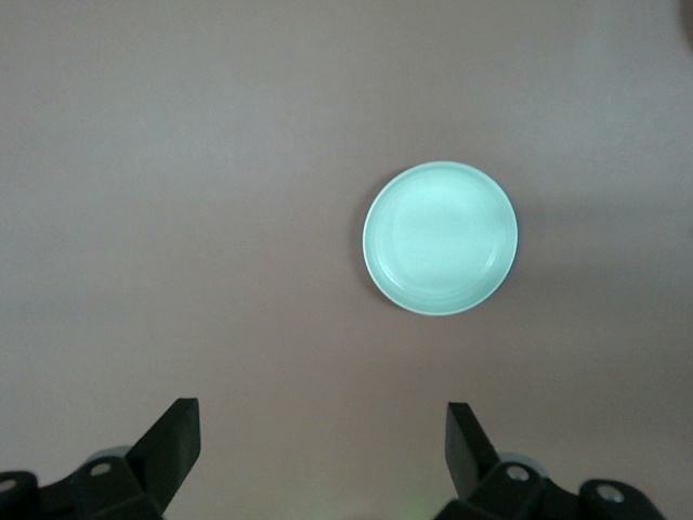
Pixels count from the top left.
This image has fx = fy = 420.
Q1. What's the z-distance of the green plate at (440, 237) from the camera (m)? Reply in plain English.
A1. From where the picture was taken, the green plate at (440, 237) is about 0.562 metres away.

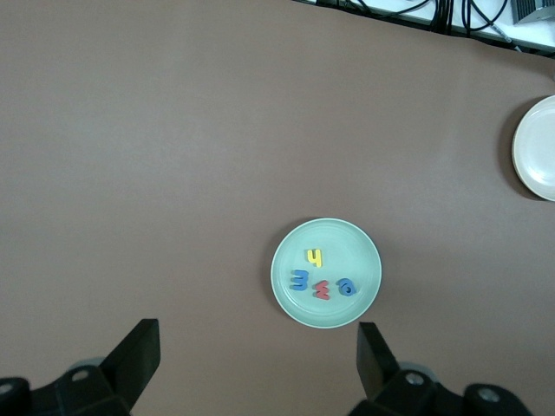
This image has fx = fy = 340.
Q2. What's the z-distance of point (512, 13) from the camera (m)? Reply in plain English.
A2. From where the picture was taken, point (512, 13) is about 0.621 metres away.

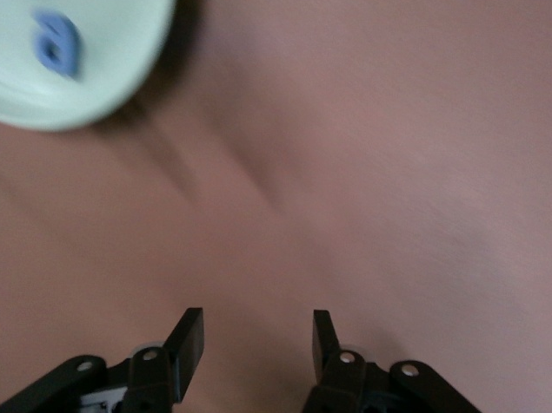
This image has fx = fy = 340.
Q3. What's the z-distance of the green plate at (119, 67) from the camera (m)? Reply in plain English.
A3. From where the picture was taken, the green plate at (119, 67) is about 0.198 metres away.

